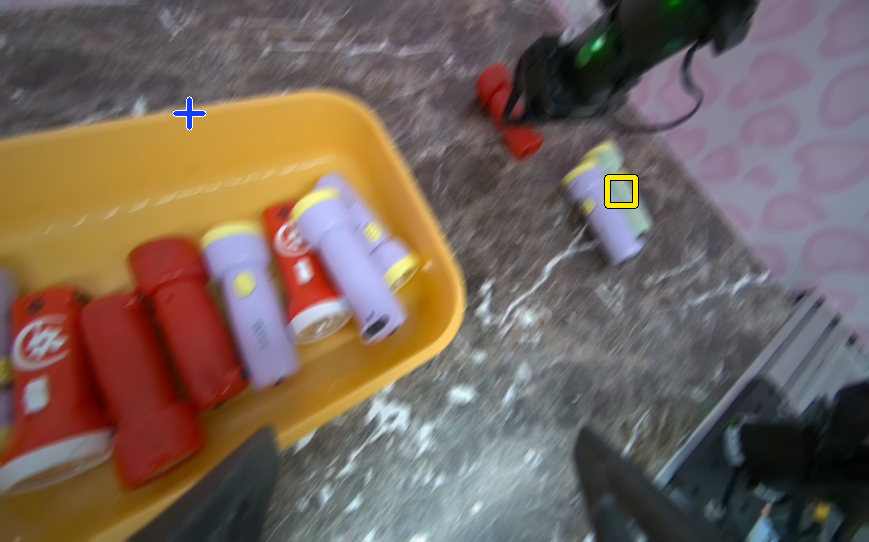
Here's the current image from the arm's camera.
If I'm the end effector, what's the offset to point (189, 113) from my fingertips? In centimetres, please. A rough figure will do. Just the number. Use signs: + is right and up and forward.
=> -18, 8, 20
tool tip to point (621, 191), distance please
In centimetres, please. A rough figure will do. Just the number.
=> 39
